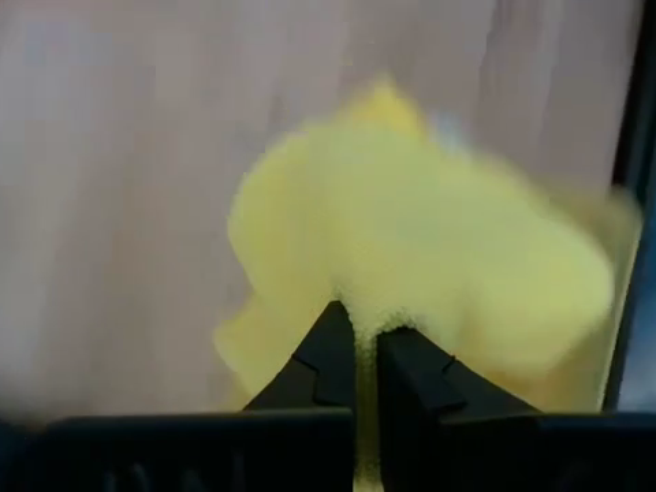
Question: Measure the spot at column 615, row 67 to the spot at column 369, row 336, straight line. Measure in millimetres. Leave out the unit.
Answer: 322

Question: Compute the depth of the spot at column 274, row 403 in camera coordinates. Measure in millimetres. Leave out the unit.
Answer: 60

Question: I'd like the distance from the camera to the spot at column 125, row 88. Measure in millimetres. Leave out the unit.
Answer: 329

Question: Check whether the spot at column 514, row 118 lies at a greater depth than the spot at column 369, row 336. Answer yes or no.
Answer: yes

Question: Measure the spot at column 315, row 55 to the spot at column 290, row 99, straight line. Measure in millimetres. Leave out the unit.
Answer: 37

Question: Is the spot at column 615, row 67 at less than 500 mm from the camera? Answer yes or no.
Answer: yes

